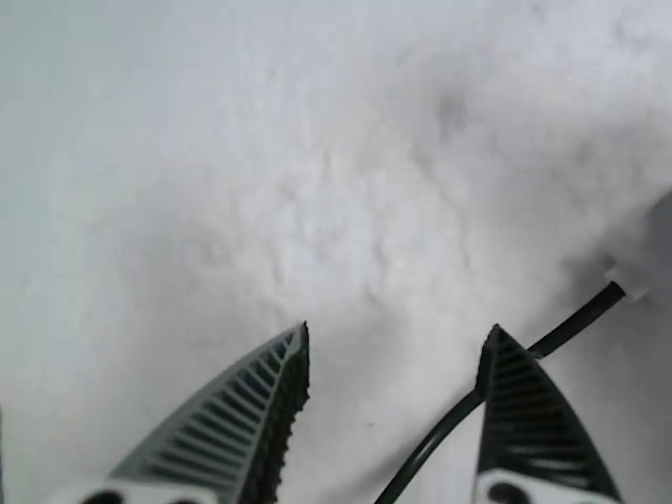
<question>What's the distance to the point at (x=494, y=170) from the camera position?</question>
<answer>177 millimeters</answer>
<question>If you measured from the camera, would the point at (x=276, y=324) or the point at (x=517, y=378) be closer?</question>
<answer>the point at (x=517, y=378)</answer>
<question>What's the length of the vector from the point at (x=122, y=311) to the point at (x=294, y=108)?</question>
<answer>118 millimeters</answer>
<question>Distance, the point at (x=273, y=247) to the point at (x=517, y=378)?</question>
<answer>119 millimeters</answer>
<question>Is the point at (x=423, y=257) further back in the scene than the point at (x=122, y=311)?</question>
<answer>nope</answer>
<question>how far is the point at (x=494, y=170) from the point at (x=276, y=324) in real life</question>
<answer>102 millimeters</answer>
